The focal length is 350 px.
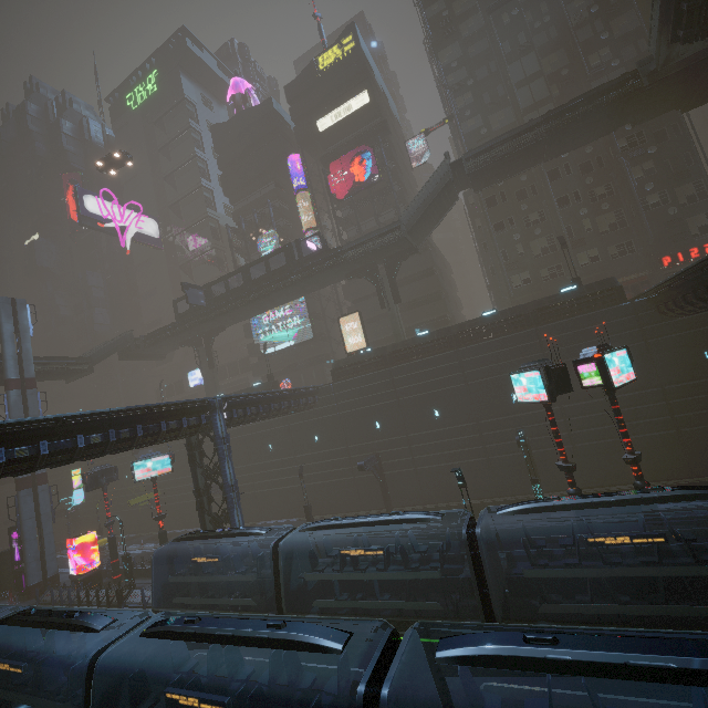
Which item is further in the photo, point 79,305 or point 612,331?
point 79,305

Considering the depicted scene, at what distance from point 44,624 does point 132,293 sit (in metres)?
77.3

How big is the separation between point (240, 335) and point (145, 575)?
36.5 meters

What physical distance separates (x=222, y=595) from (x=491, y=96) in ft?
166

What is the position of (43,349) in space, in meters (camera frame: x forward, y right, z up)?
(77.44, -67.88, 1.09)

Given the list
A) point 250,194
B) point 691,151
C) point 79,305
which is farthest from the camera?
point 79,305

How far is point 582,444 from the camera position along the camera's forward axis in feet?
82.5

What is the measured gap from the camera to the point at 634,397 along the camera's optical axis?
23.9 meters

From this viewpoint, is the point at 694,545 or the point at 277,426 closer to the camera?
the point at 694,545

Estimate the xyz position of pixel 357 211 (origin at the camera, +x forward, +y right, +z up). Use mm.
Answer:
(44562, 487, 17895)

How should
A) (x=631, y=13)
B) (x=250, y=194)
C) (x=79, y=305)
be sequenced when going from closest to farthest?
(x=631, y=13)
(x=250, y=194)
(x=79, y=305)

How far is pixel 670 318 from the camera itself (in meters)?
22.6

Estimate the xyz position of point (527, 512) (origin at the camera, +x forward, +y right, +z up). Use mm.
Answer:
(11656, 5701, -5227)

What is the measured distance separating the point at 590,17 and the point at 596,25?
3.66 ft

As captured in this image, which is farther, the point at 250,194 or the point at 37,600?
the point at 250,194

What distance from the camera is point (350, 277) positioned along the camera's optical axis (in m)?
37.3

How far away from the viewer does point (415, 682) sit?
7020 mm

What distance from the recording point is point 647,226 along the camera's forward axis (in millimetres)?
31125

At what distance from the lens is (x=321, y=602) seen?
13898 millimetres

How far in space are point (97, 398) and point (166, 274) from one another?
104 ft

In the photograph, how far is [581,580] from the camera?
40.2ft

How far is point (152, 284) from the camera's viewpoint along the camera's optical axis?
6819 centimetres

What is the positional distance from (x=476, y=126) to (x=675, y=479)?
121ft
